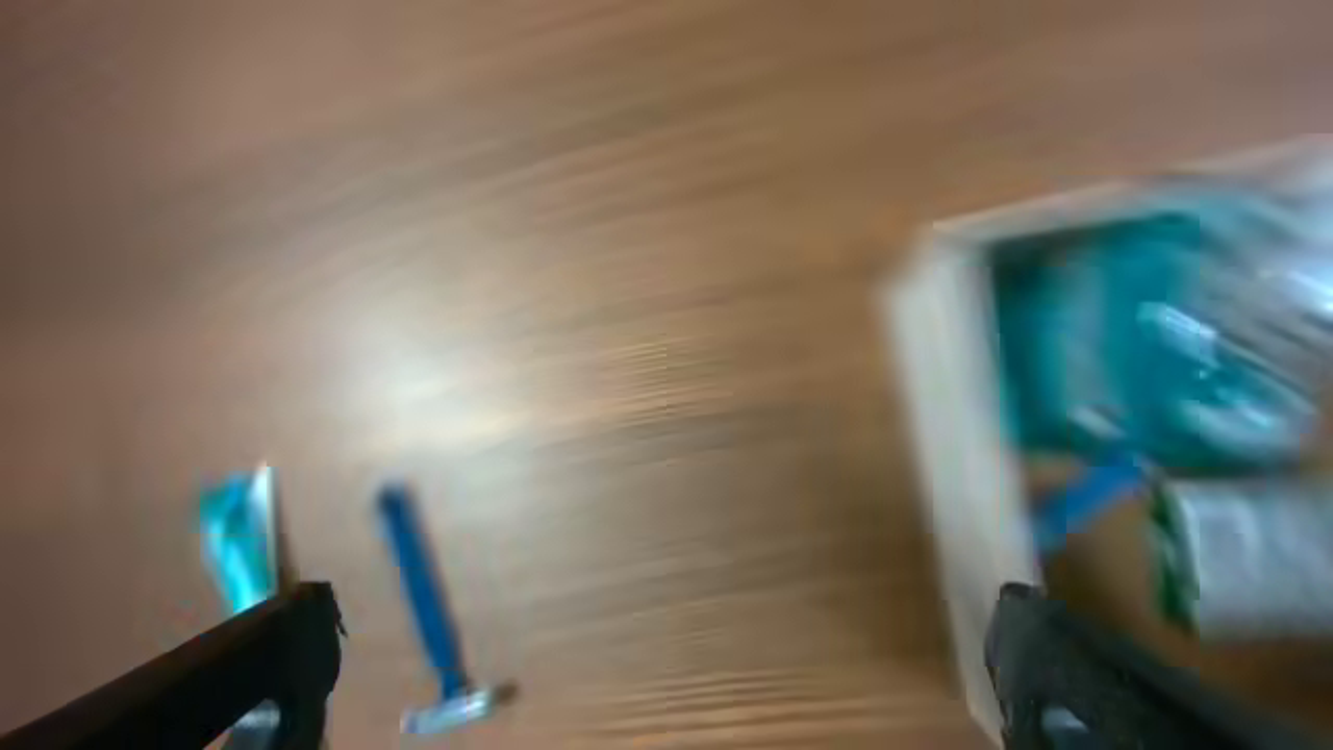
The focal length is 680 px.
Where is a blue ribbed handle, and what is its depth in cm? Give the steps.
Position in the image: (400, 517)
Edge pixels: (389, 486), (458, 692)
Span in the image = √((458 − 389)² + (692 − 486)²) = 217 px
Real span ≈ 10.4 cm
Depth = focal length × real span ÷ span in the image = 680 × 10.4 ÷ 217 = 32.6 cm
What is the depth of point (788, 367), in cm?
31.5
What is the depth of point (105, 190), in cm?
37.6
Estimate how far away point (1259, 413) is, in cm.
28.5
